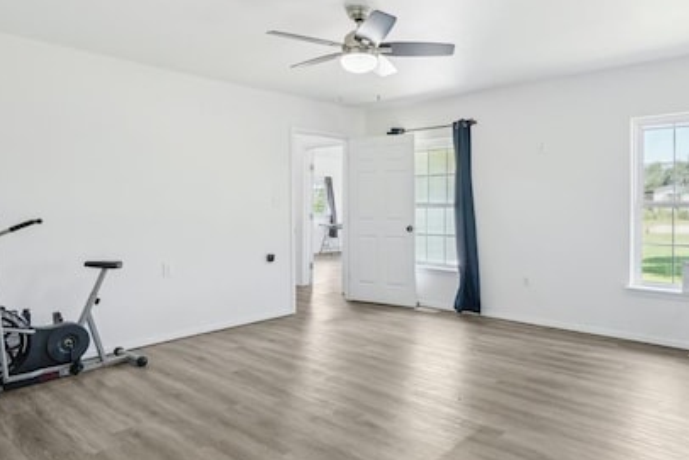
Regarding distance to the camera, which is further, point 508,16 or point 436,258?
point 436,258

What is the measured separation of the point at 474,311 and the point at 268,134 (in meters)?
3.10

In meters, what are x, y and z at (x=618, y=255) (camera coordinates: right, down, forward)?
(2.63, 0.24, 4.69)

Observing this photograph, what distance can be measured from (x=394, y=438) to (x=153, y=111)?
11.8ft

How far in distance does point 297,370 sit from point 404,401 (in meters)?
0.99

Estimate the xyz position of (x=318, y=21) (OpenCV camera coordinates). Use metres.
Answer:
(-0.17, -1.44, 3.41)

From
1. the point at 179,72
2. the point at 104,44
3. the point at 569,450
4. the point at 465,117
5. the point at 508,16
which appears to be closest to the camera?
the point at 569,450

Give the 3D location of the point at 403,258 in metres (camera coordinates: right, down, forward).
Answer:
(0.75, 0.35, 6.28)

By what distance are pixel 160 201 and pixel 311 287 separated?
348 cm

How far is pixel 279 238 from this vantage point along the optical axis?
5843 millimetres

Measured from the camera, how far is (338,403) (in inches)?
131

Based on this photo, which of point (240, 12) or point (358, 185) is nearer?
point (240, 12)

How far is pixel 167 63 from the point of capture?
462 centimetres

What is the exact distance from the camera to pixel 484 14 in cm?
327

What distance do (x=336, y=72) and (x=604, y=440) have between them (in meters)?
3.72

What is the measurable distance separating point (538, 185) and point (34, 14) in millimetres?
4625

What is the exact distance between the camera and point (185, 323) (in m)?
5.05

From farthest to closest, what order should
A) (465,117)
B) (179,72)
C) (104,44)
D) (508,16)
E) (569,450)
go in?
(465,117)
(179,72)
(104,44)
(508,16)
(569,450)

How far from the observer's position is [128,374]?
399cm

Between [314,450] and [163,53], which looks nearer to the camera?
[314,450]

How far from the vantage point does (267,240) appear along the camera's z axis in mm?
5733

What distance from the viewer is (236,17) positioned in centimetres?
343

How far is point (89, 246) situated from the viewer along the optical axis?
14.4 ft
